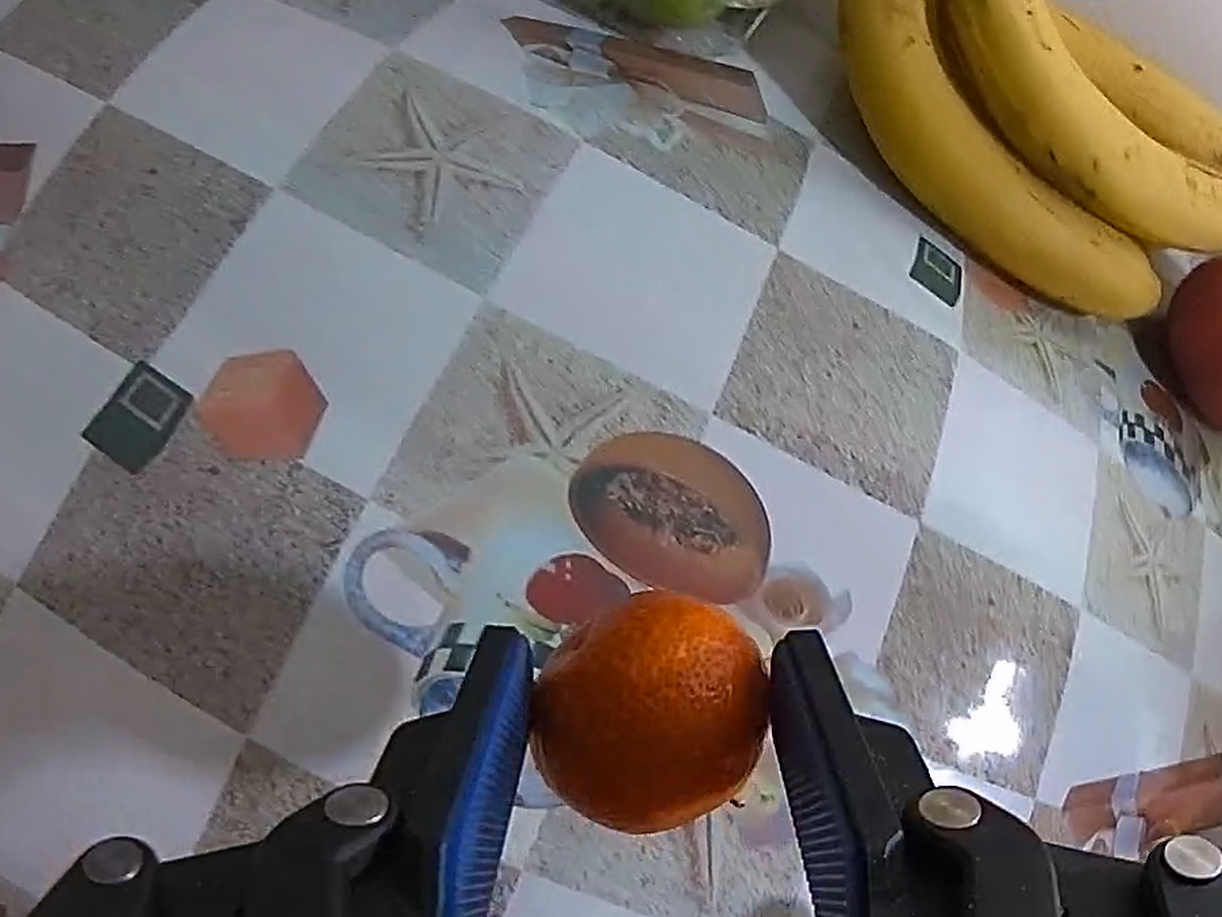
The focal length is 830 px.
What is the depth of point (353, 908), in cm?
6.4
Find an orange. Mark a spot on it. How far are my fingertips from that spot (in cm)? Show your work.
Where the fingertips would meet: at (640, 647), depth ~ 13.1 cm
Orange: at (653, 702), depth ~ 11.4 cm
Forward = object depth - fingertip depth = 11.4 - 13.1 = -1.7 cm
Right of the fingertips ~ 0.2 cm
Down from the fingertips ~ 0.4 cm
Straight-line distance = sqrt(forward**2 + right**2 + down**2) = sqrt((-1.7)**2 + 0.2**2 + 0.4**2) = 1.8 cm
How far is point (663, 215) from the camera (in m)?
0.24
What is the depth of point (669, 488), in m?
0.21
